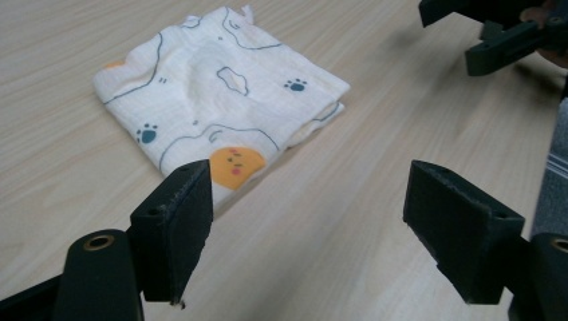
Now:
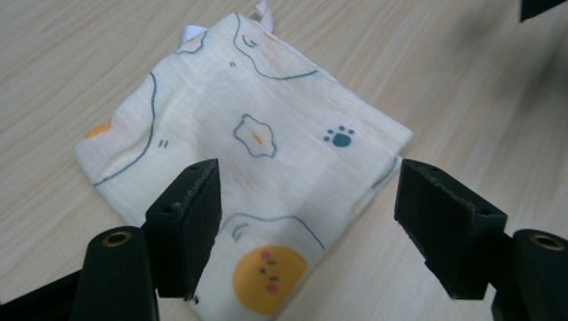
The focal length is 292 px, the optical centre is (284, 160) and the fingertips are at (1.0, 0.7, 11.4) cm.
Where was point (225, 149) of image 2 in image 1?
[209, 82]
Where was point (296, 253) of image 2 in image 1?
[257, 152]
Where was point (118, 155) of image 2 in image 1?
[128, 81]
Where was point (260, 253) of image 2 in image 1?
[229, 149]
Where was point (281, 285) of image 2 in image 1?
[244, 170]
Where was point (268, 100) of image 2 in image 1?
[245, 62]
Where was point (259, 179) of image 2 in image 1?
[233, 105]
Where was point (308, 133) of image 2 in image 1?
[273, 82]
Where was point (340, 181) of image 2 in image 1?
[295, 111]
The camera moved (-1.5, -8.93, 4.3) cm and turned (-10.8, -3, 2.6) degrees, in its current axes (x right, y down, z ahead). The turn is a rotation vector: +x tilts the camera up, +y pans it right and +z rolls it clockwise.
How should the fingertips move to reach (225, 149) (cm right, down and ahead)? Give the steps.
In image 1: (209, 82)
Lens distortion: small
With the camera's turn undone = (209, 82) rotated by (10.8, 3, -2.6) degrees = (216, 24)
Disparity in y = 24 - 149 = -125 px
Pixels from centre = 24 - 160 = -136 px
Depth = (focal length · move down - pixels from centre · move ahead) / disparity = (292 · (-8.93) - (-136) · 4.3) / (-125) = (-2607.56 - (-584.8)) / (-125) = -2022.76 / (-125) = 16.2 cm
Right of the camera = (x - centre x) · depth / focal length = (225 - 284) · 16.2 / 292 = -3.3 cm
Down from the camera = (y - centre y) · depth / focal length = (149 - 160) · 16.2 / 292 = -0.6 cm
Offset = (right, down, depth) - fingertips = (-3.3, -0.6, 16.2) - (1.0, 0.7, 11.4) = (-4.3, -1.3, 4.8) cm
Between the fingers? no
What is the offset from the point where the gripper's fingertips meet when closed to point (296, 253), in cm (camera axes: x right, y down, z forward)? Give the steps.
In image 1: (257, 152)
Lens distortion: small
With the camera's turn undone = (257, 152) rotated by (10.8, 3, -2.6) degrees = (270, 97)
Disparity in y = 97 - 253 = -156 px
Pixels from centre = 97 - 160 = -63 px
Depth = (focal length · move down - pixels from centre · move ahead) / disparity = (292 · (-8.93) - (-63) · 4.3) / (-156) = (-2607.56 - (-270.9)) / (-156) = -2336.66 / (-156) = 15.0 cm
Right of the camera = (x - centre x) · depth / focal length = (296 - 284) · 15.0 / 292 = 0.6 cm
Down from the camera = (y - centre y) · depth / focal length = (253 - 160) · 15.0 / 292 = 4.8 cm
Offset = (right, down, depth) - fingertips = (0.6, 4.8, 15.0) - (1.0, 0.7, 11.4) = (-0.4, 4.1, 3.6) cm
Between the fingers? no
